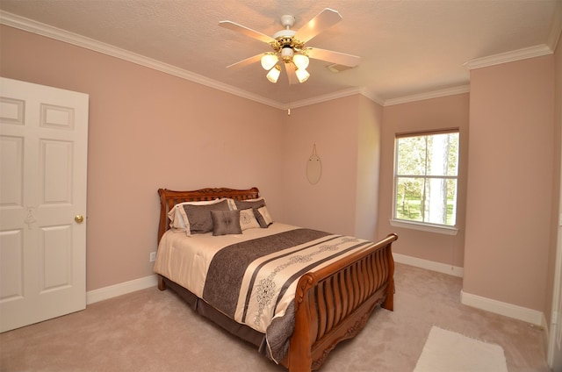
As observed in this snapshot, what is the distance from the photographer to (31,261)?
2357mm

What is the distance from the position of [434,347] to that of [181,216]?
274cm

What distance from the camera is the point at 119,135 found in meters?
2.96

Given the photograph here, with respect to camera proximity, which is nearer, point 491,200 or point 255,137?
point 491,200

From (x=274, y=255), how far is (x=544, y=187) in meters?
2.70

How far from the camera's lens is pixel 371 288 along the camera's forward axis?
2.48 metres

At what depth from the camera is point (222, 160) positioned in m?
3.97

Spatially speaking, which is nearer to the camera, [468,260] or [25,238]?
[25,238]

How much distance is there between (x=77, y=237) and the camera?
259 cm

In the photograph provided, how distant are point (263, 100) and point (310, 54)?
2.46 m

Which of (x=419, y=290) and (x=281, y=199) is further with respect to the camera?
(x=281, y=199)

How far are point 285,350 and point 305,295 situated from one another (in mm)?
417

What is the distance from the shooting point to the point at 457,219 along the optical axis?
3.88m

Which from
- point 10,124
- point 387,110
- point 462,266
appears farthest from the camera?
point 387,110

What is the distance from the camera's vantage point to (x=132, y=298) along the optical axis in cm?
292

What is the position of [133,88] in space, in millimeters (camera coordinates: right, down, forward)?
(-1692, -1120, 3043)

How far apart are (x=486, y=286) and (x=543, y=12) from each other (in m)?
2.59

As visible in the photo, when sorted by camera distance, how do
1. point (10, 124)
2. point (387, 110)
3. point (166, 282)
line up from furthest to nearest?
point (387, 110) > point (166, 282) > point (10, 124)

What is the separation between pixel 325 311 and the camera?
1851 millimetres

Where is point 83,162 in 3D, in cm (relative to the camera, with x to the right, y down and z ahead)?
(-193, -23, 260)

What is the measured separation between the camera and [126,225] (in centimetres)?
303

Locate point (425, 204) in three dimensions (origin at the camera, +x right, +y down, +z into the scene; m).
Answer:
(2.28, 0.30, 4.21)

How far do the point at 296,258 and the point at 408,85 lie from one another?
3073 mm
